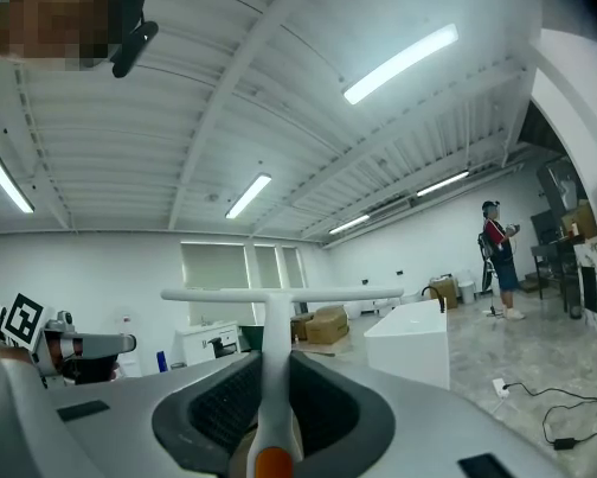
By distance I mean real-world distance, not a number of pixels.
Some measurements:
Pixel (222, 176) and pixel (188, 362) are 3.0 m apart.
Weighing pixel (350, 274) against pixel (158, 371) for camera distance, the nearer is pixel (158, 371).
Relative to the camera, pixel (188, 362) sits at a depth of 2.1 m.
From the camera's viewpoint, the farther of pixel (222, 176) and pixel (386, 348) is pixel (222, 176).
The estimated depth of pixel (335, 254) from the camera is 6.2 m.
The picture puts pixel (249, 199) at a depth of 2.6 m.
